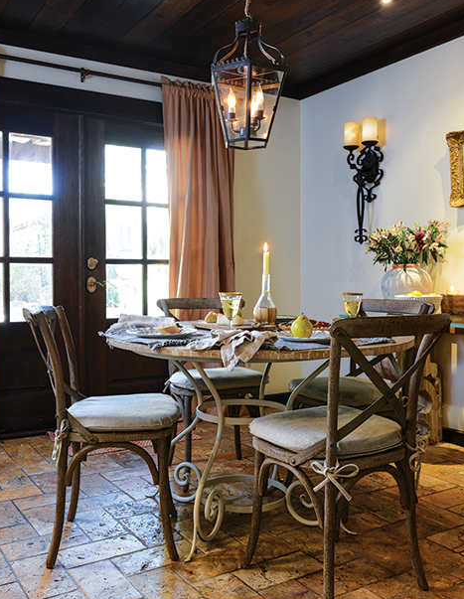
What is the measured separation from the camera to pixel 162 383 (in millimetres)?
4169

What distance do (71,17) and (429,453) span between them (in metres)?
3.32

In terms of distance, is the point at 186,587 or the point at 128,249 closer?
the point at 186,587

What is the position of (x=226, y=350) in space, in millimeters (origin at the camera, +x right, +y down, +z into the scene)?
(-19, 163, 1830)

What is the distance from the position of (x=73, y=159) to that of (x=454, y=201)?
8.11 feet

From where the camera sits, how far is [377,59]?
401cm

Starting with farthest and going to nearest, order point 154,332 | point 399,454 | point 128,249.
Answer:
point 128,249
point 154,332
point 399,454

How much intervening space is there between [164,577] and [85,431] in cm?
56

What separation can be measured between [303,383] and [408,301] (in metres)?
0.66

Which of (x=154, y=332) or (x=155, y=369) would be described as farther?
(x=155, y=369)

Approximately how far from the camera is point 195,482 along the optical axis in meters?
2.80

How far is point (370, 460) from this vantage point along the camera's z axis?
5.65 ft

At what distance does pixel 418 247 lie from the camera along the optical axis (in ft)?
11.4

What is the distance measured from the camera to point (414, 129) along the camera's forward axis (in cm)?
377

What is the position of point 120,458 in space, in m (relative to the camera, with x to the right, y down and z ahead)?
(-0.63, 0.91, 3.24)

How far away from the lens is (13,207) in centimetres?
369

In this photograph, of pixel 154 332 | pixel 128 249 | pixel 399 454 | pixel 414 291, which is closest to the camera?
pixel 399 454

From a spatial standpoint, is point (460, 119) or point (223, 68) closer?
point (223, 68)

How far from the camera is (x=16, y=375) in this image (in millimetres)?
3661

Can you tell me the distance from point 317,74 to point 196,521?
3575 mm

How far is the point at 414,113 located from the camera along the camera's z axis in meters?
3.77

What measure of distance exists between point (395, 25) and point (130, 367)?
282 centimetres

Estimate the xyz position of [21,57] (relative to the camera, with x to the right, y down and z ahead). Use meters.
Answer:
(-1.34, -1.54, 3.65)
